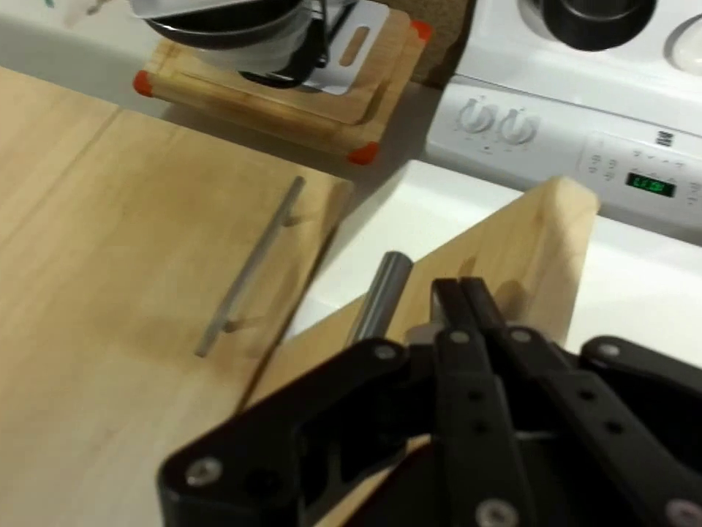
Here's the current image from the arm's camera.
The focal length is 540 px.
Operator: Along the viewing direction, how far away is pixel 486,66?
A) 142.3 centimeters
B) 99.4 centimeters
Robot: B
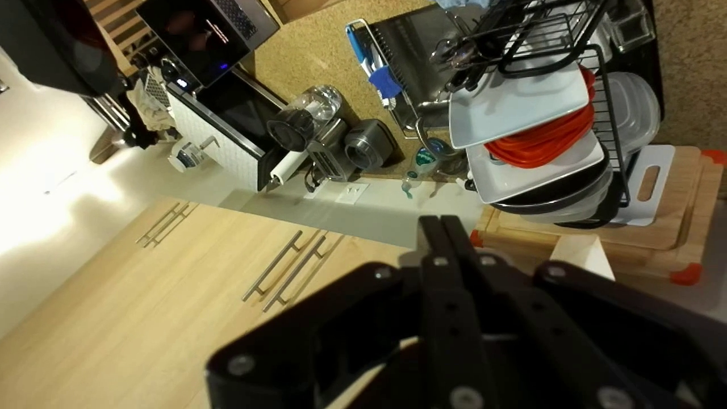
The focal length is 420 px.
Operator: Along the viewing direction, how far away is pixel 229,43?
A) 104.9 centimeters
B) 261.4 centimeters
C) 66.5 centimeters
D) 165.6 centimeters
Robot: D
